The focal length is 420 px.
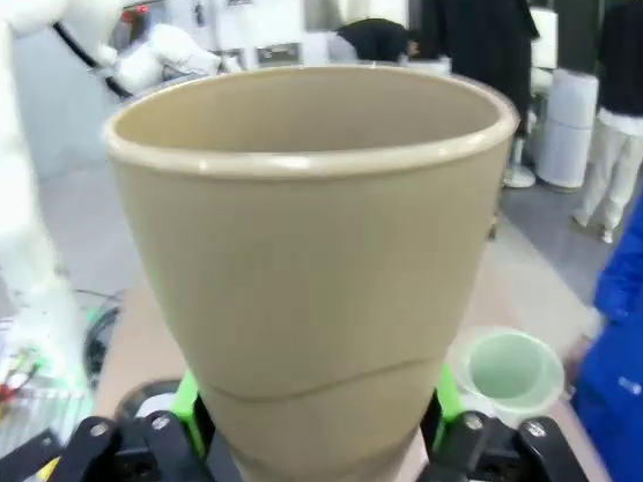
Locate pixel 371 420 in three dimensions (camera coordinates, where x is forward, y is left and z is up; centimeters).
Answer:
(8.6, -1.1, -3.9)

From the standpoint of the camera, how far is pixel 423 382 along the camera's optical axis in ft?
0.286

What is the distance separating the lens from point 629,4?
1.468m

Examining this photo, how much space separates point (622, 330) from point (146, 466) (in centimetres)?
64.7

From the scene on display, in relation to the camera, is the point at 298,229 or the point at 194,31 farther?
the point at 194,31

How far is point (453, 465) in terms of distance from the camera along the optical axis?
78 mm

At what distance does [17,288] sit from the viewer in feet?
1.900

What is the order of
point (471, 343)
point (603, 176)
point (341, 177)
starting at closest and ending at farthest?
1. point (341, 177)
2. point (471, 343)
3. point (603, 176)

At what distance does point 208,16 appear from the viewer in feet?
10.590

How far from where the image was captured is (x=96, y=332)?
0.715 metres

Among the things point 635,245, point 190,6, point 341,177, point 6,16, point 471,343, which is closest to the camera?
point 341,177

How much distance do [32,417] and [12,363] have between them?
4.40 inches

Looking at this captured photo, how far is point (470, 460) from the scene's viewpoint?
79 millimetres

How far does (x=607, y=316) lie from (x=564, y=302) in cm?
141.0

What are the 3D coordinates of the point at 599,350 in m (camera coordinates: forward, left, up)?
(0.551, -0.444, -0.174)

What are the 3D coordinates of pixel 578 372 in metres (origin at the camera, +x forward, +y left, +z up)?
(0.601, -0.441, -0.224)

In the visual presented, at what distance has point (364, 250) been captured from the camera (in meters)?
0.056

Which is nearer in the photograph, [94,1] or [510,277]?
[94,1]

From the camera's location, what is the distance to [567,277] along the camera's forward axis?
6.261 ft

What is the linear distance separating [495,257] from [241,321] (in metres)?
2.249

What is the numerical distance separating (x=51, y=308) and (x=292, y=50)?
11.315 feet

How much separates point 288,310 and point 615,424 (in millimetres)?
663
